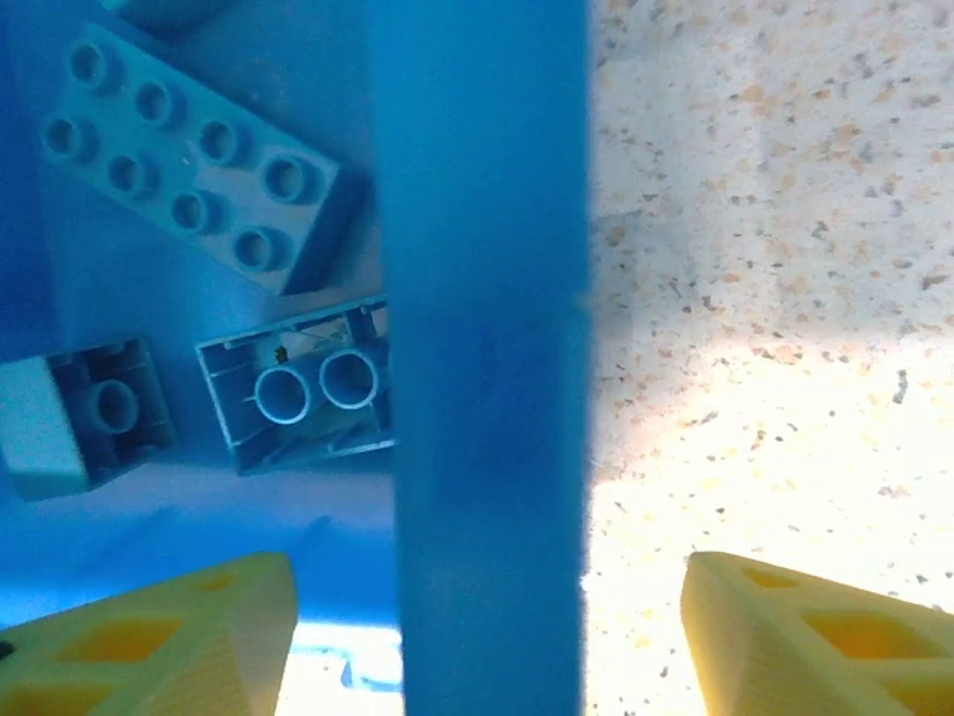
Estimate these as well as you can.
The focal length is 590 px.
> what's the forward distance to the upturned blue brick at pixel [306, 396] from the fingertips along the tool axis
0.054 m
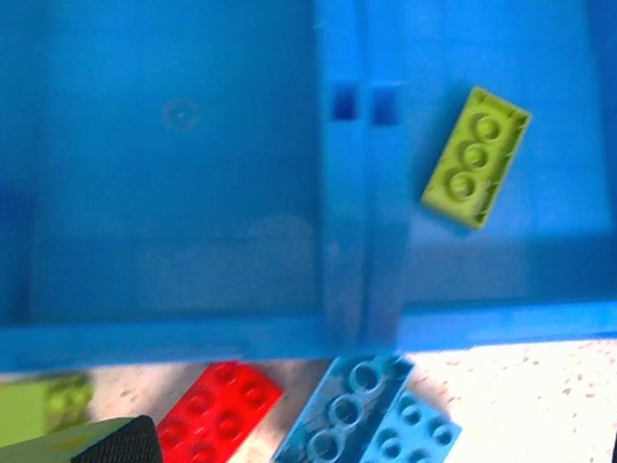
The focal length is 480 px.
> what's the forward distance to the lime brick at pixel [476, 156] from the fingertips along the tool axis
0.166 m
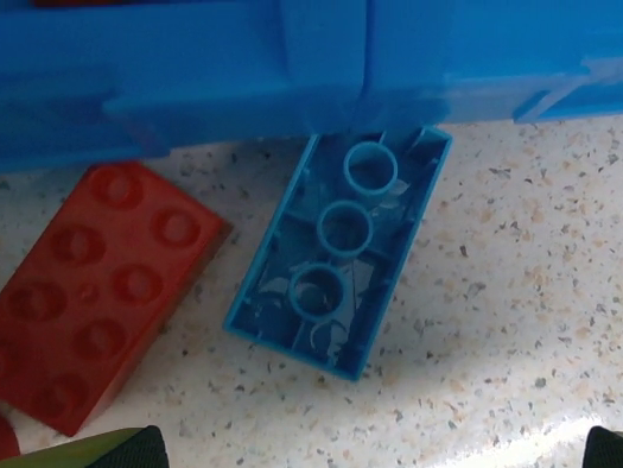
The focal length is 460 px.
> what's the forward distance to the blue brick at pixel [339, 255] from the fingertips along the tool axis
0.029 m
